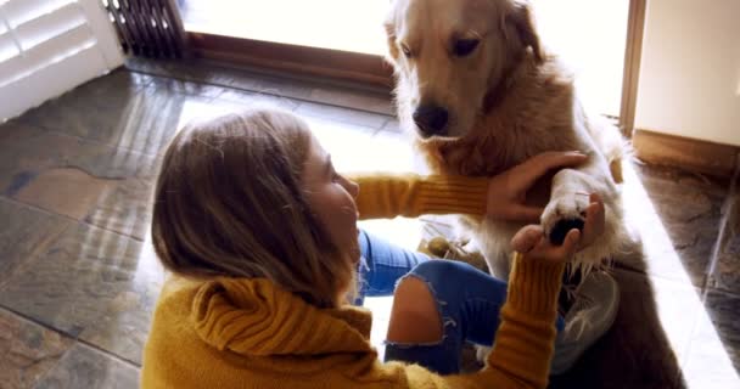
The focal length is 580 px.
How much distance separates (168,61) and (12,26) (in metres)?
0.64

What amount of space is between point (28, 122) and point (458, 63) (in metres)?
2.10

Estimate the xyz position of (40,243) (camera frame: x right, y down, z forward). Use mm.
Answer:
(-1060, 159, 1882)

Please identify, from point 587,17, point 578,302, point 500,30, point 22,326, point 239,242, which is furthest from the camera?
point 587,17

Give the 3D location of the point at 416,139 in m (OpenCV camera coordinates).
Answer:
(0.11, -0.12, 1.32)

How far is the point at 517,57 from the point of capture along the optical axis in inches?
46.1

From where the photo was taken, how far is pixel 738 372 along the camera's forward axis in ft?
4.12

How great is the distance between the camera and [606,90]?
6.72ft

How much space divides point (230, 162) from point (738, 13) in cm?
130

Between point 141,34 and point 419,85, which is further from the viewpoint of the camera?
point 141,34

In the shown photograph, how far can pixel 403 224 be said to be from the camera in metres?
1.79

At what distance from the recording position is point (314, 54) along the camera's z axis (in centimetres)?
246

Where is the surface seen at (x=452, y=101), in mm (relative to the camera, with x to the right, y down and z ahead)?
(160, -181, 1138)

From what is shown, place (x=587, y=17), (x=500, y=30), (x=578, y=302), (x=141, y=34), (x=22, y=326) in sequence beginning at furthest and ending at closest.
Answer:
(x=141, y=34), (x=587, y=17), (x=22, y=326), (x=578, y=302), (x=500, y=30)

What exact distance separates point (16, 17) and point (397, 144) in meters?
1.63

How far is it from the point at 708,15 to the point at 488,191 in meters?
0.77

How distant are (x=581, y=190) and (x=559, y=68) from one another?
327 mm

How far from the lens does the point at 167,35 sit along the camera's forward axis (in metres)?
2.69

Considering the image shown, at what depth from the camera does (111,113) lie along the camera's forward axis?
2480mm

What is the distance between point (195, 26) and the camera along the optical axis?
2797 mm

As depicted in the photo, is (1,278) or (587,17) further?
(587,17)

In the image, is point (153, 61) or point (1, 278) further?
point (153, 61)

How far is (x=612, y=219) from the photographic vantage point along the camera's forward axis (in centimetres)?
110
